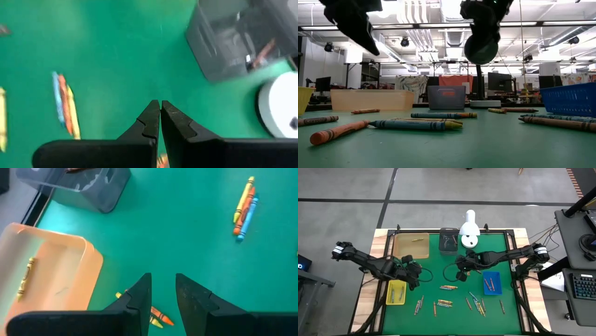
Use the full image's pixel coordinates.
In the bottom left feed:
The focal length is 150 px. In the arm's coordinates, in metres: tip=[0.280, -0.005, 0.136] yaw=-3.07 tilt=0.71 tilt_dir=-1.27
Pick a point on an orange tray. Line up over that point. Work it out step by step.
Orange tray: pixel (56, 262)
Where the gripper would land: (174, 294)
Error right in the picture: about -0.238 m
Error up in the picture: about 0.068 m
Picture right, in the arm's axes = (cos(yaw), sin(yaw)) = (cos(-3.07), sin(-3.07)) = (-0.997, -0.072)
Picture up, in the arm's axes = (-sin(yaw), cos(yaw)) = (0.072, -0.997)
Move = error right * picture right + error up * picture up = -0.238 * (-0.997, -0.072) + 0.068 * (0.072, -0.997) = (0.242, -0.051) m
Target = tip + move = (0.280, -0.005) + (0.242, -0.051) = (0.522, -0.056) m
Length of the move = sqrt(0.242^2 + (-0.051)^2) = 0.247 m
Lined up to begin with (within 0.02 m)? 0.247 >= 0.02, so no
